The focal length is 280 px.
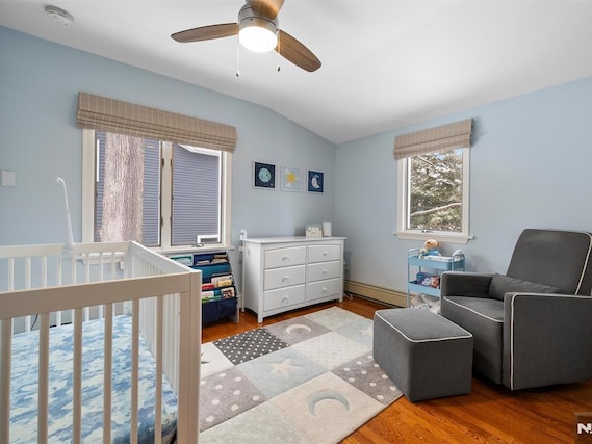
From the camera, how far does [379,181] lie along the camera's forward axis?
3513mm

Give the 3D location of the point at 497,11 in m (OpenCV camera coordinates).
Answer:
(1.27, -1.32, 1.72)

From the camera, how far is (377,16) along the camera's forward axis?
1840 millimetres

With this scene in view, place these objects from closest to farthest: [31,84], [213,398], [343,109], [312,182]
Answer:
[213,398], [31,84], [343,109], [312,182]

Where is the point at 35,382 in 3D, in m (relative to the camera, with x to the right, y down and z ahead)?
(-0.97, 0.60, 1.10)

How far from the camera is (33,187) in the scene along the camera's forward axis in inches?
87.1

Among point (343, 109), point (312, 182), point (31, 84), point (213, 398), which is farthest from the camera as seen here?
point (312, 182)

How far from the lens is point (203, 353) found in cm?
222

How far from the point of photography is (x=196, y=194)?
299 cm

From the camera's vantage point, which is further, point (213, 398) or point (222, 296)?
point (222, 296)

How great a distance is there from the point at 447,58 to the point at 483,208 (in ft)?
4.55

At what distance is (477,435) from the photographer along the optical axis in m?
1.37

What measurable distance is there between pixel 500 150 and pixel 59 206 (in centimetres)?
379

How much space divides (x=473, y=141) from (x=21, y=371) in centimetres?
351

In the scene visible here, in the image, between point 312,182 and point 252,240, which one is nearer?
point 252,240

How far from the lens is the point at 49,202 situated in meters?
2.26

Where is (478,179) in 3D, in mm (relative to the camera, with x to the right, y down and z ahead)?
(1782, -417, 2673)

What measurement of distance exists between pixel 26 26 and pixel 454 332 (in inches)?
140

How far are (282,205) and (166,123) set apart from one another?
153 cm

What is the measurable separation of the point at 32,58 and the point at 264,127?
1991 mm

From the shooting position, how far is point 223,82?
2.82 meters

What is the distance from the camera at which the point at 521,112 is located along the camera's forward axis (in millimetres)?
2388

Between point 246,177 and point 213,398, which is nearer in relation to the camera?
point 213,398
